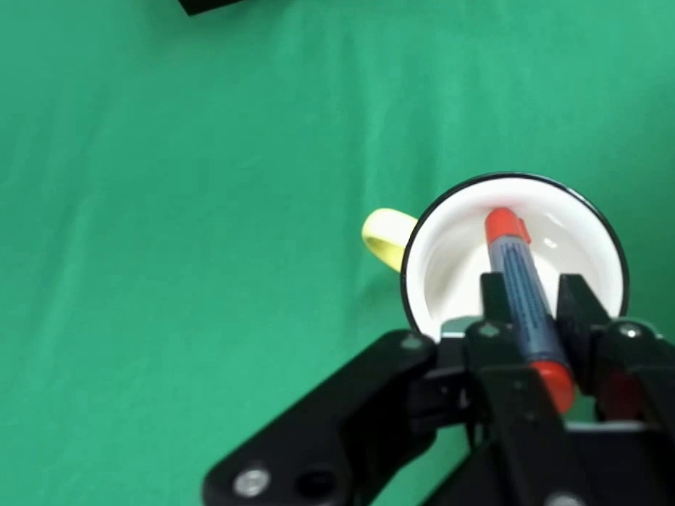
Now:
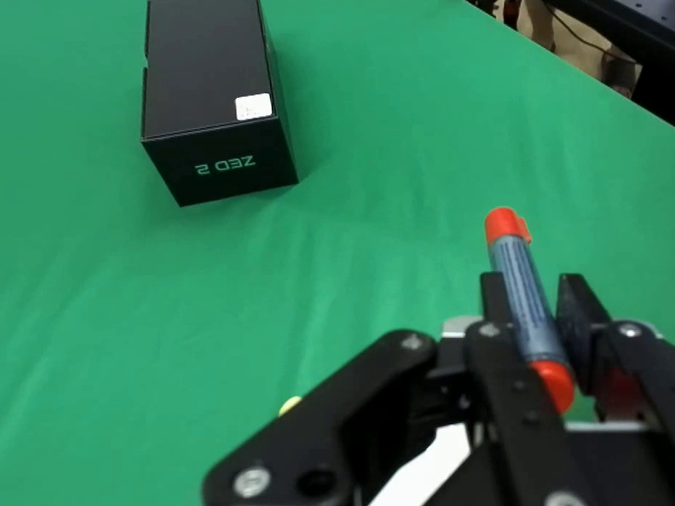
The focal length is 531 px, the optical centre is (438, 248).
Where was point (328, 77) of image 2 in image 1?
out of view
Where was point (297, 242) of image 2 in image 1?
[334, 46]
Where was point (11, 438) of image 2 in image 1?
[75, 279]
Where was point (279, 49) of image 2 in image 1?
out of view
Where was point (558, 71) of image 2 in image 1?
out of view
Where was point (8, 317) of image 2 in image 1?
[32, 157]
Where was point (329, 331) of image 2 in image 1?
[390, 144]
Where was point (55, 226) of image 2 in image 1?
[52, 51]
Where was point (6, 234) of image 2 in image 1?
[0, 66]
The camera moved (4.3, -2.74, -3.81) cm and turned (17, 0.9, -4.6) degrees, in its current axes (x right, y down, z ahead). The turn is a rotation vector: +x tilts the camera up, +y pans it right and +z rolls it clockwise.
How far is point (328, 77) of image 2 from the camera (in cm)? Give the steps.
Same point in image 1: out of view, so can't triangulate
Depth by eye ~ 54.6 cm
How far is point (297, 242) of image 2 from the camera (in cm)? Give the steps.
Same point in image 1: (334, 46)
Lens distortion: small
With the camera's turn undone = (334, 46) rotated by (-17, -0.9, 4.6) degrees = (342, 205)
Disparity in x = 342 - 297 = 45 px
Pixels from centre = 342 - 438 = -96 px
Depth = (focal length * move right - pixels from centre * move ahead) / disparity = (531 * 4.3 - (-96) * (-3.81)) / 45 = (2283.3 - 365.76) / 45 = 1917.54 / 45 = 42.6 cm
